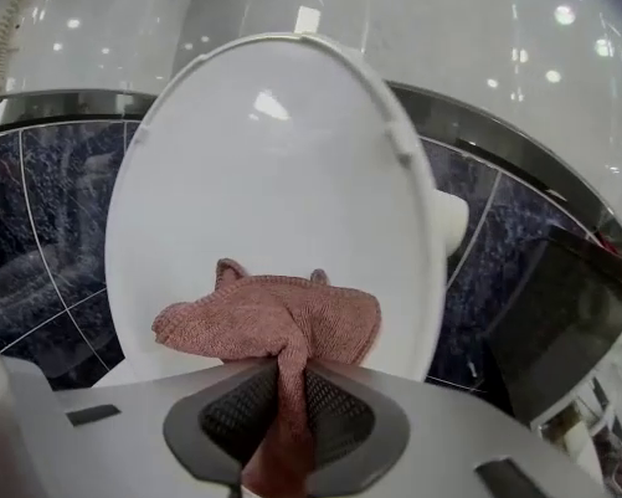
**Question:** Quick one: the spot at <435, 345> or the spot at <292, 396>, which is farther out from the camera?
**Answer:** the spot at <435, 345>

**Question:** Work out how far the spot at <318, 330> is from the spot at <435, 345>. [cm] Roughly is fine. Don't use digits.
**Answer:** thirty-four centimetres

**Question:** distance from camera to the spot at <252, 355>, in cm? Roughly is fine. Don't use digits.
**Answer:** nine centimetres

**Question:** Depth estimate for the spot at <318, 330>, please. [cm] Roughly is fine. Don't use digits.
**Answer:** ten centimetres

